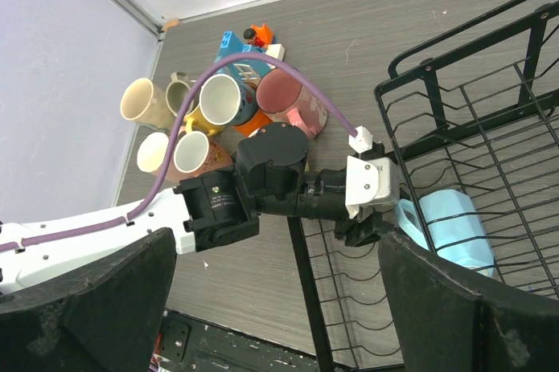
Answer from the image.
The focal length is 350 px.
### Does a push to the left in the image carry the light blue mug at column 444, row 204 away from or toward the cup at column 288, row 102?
toward

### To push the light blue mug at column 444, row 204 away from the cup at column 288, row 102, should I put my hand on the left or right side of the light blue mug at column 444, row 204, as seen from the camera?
left

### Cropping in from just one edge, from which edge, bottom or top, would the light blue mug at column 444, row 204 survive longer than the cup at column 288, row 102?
top

